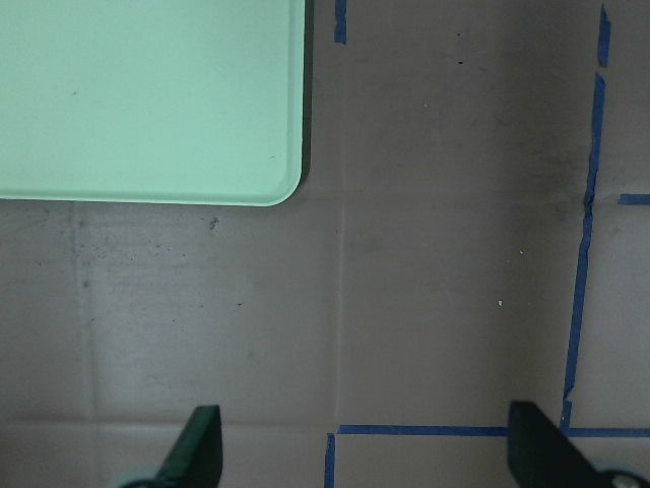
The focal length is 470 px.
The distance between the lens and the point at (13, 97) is 42.1 cm.
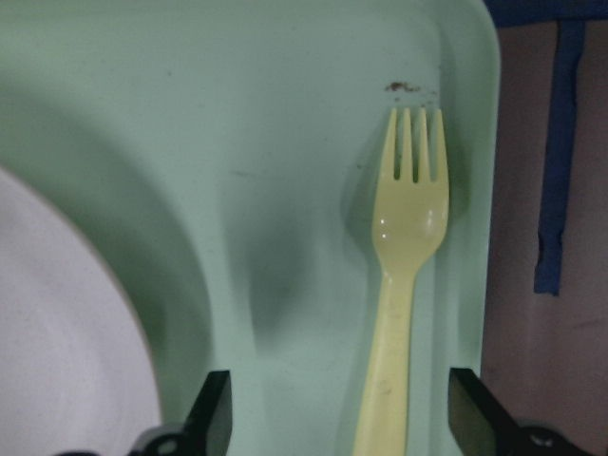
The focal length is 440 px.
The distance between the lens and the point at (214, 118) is 14.8 cm.
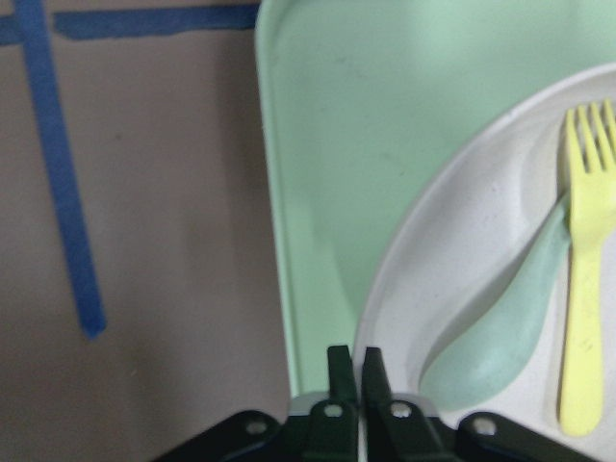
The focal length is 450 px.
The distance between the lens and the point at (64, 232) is 19.6 cm.
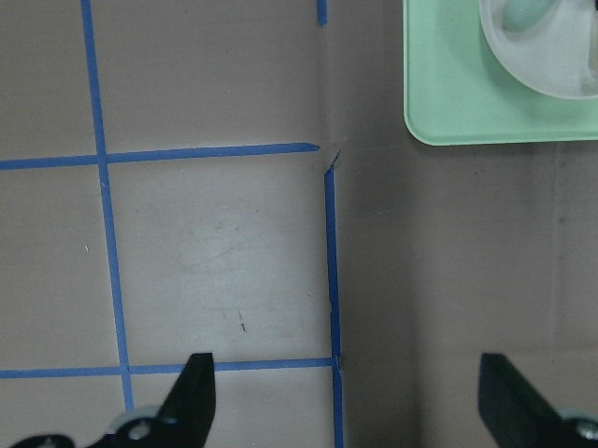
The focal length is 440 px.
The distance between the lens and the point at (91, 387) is 50.5 cm.
